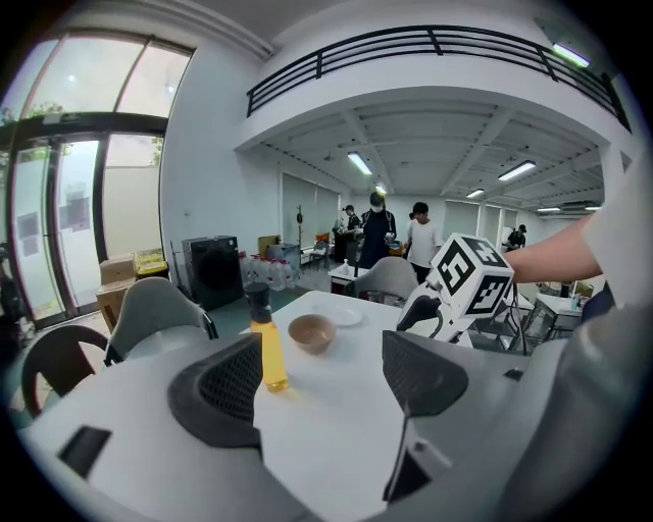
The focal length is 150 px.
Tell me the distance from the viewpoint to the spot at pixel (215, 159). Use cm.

Roughly 230.2 cm.

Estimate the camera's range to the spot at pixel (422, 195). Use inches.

About 215.2 in.

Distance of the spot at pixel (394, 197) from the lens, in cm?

Roughly 598.0 cm from the viewpoint.

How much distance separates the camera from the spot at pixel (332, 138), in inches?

Roughly 110.5 in.

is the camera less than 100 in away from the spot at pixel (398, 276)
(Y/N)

Y

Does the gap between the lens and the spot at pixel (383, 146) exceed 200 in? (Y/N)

N

